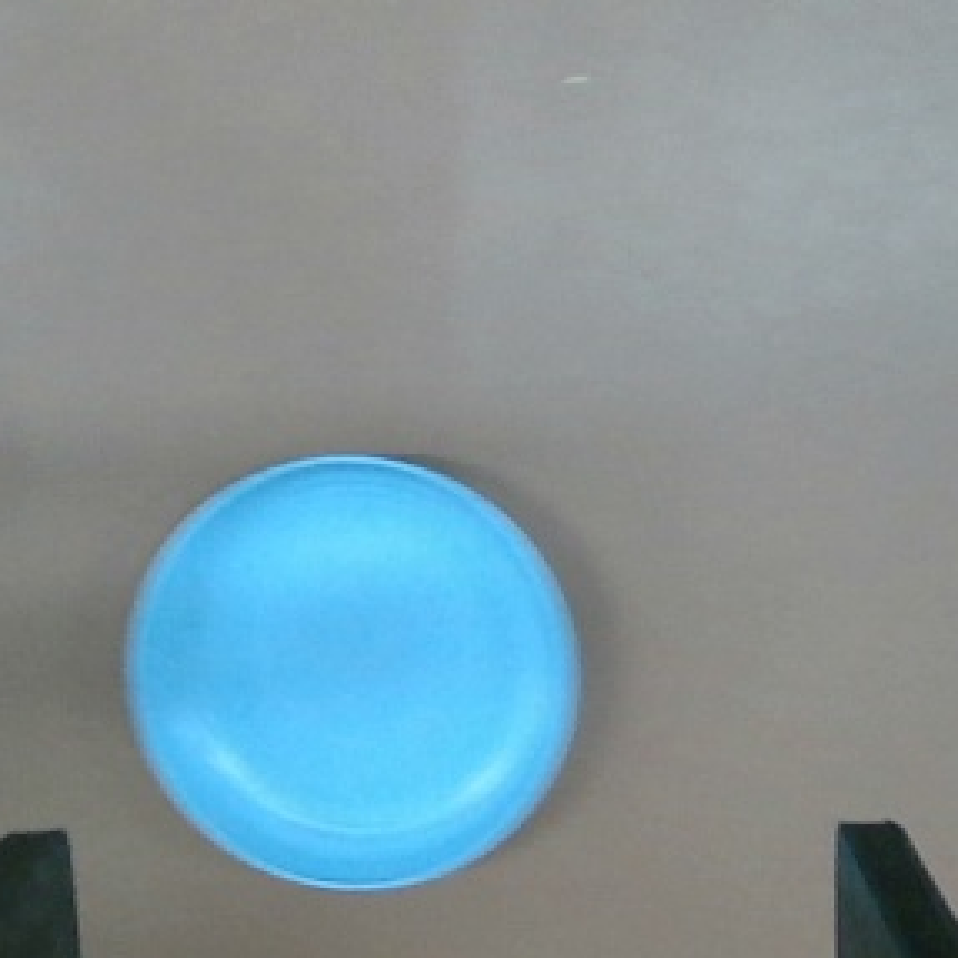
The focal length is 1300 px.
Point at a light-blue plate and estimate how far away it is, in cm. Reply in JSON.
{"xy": [352, 659], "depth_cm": 58.9}
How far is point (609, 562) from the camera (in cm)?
58.7
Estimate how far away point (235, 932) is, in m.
0.608
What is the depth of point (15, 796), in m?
0.608
